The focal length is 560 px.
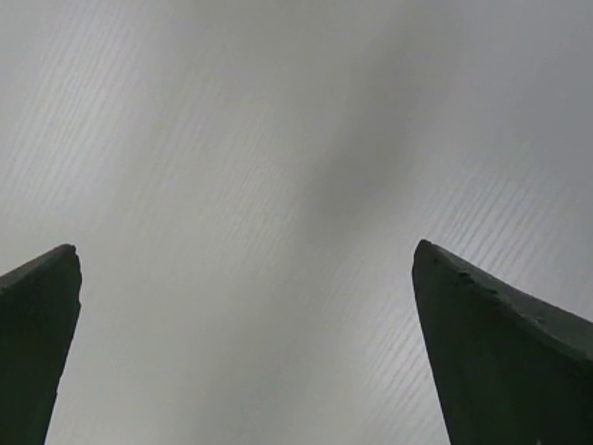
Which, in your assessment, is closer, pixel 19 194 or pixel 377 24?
pixel 377 24

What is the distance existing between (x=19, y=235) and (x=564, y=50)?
315 mm

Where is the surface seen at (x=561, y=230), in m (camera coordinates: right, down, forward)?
(0.129, 0.004, 0.278)

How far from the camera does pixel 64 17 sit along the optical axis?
0.298 m

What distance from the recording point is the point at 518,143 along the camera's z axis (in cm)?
27.4

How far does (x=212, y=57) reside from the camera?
289 millimetres

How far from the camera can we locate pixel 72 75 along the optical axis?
0.993 ft

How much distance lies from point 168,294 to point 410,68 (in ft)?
0.592

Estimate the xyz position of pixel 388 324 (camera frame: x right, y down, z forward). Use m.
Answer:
(0.048, 0.053, 0.301)

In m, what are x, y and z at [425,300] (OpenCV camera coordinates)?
(0.032, 0.019, 0.144)

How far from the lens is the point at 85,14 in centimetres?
29.5

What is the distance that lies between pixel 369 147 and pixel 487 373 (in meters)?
0.189

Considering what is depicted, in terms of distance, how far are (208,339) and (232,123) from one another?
123mm

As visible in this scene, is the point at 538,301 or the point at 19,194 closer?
the point at 538,301

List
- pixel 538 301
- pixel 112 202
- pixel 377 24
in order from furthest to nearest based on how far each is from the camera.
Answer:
pixel 112 202 → pixel 377 24 → pixel 538 301

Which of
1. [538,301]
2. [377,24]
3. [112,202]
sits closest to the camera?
[538,301]

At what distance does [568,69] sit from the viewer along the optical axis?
26.5cm

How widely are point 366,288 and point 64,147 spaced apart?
7.43 inches

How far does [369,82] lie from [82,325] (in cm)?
21.8

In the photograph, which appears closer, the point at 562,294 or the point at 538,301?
the point at 538,301

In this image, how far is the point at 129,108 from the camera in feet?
0.987

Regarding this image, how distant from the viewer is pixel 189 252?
310mm

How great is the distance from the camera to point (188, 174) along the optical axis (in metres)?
0.302
